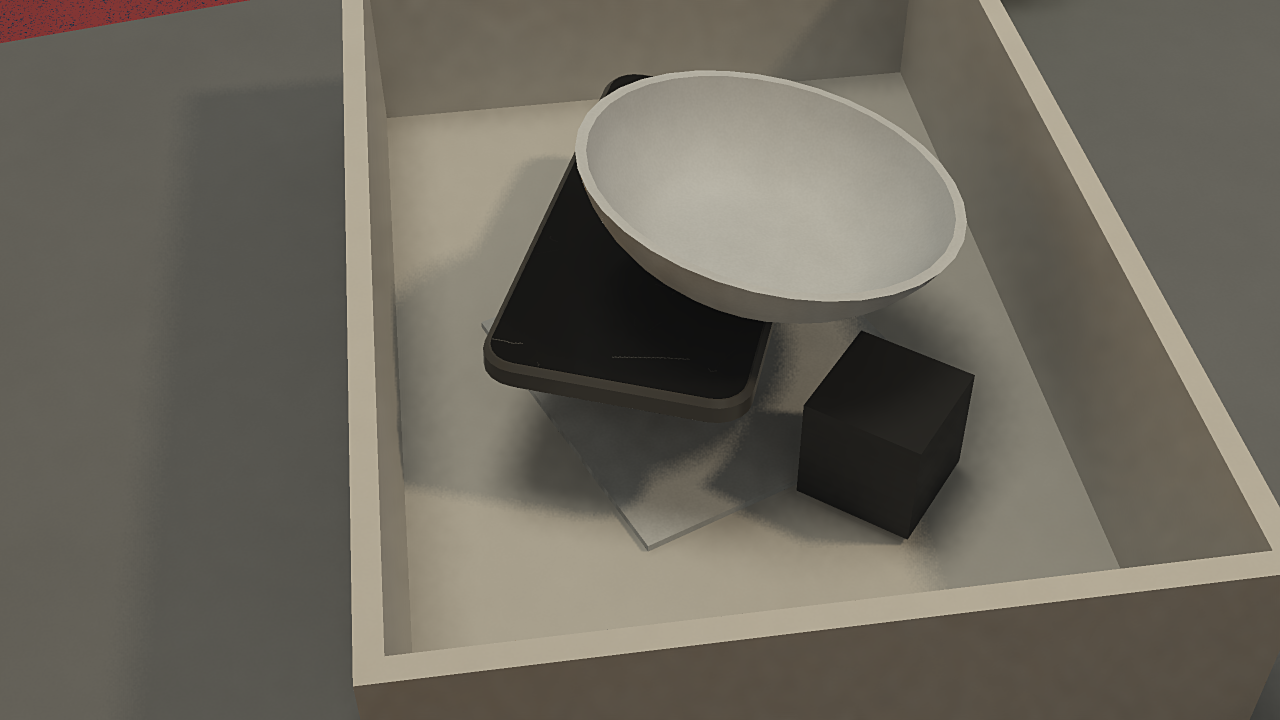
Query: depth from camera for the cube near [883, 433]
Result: Around 424 millimeters
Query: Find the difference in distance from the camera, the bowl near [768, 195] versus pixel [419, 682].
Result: Around 151 millimeters
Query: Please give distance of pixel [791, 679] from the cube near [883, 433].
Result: Around 97 millimeters
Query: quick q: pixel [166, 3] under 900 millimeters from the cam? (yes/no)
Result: No
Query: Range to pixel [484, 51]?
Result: Around 573 millimeters
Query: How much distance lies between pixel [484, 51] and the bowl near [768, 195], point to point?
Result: Around 144 millimeters
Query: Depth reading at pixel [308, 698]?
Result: Around 414 millimeters
